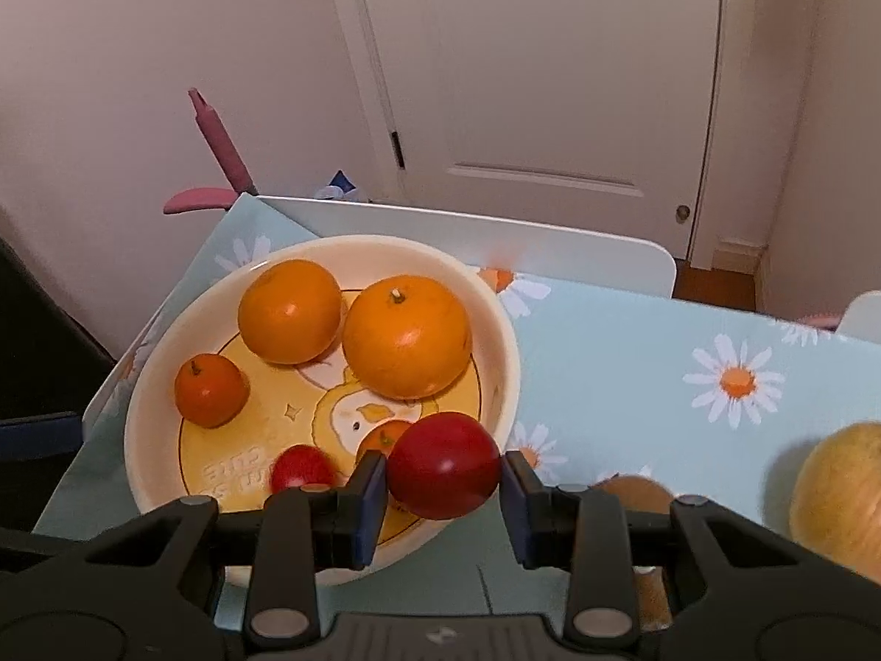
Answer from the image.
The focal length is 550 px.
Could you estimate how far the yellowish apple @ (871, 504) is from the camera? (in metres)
roughly 0.145 m
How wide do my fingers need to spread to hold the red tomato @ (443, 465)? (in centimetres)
roughly 3.0 cm
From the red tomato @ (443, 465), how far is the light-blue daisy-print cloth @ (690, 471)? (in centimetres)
roughly 15.4 cm
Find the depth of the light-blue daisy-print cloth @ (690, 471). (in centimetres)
roughly 23.1 cm
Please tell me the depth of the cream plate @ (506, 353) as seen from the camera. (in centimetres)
roughly 24.8 cm
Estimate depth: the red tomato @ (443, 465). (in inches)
roughly 5.3 in
